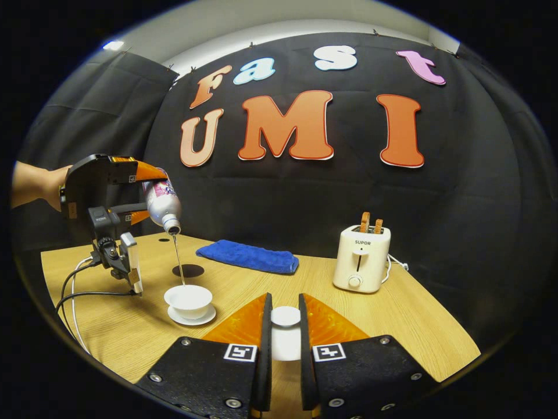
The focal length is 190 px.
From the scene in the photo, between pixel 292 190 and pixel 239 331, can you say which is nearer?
pixel 239 331

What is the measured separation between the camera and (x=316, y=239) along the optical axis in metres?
0.613

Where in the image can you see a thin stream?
[178,258]

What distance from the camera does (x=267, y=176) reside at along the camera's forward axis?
0.656 m

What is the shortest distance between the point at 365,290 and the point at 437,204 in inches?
14.48

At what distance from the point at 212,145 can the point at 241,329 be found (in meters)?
0.825

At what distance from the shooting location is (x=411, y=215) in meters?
0.459

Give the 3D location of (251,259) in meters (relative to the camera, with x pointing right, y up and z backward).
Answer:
(-0.086, -0.179, -0.564)

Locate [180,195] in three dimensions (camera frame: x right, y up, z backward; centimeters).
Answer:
(-49.6, 8.4, -84.4)

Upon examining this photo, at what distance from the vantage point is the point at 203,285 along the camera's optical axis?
39.4 centimetres

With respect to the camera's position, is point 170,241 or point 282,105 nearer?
point 282,105

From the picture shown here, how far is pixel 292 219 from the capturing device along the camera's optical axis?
2.089 ft

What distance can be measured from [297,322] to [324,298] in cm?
30.5

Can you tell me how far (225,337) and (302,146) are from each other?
1.980 ft

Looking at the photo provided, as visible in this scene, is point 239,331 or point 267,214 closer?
point 239,331

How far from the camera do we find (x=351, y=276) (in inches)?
14.33

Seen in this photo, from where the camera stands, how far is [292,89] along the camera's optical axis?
0.581 metres

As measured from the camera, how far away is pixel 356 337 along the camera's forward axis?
0.238 ft
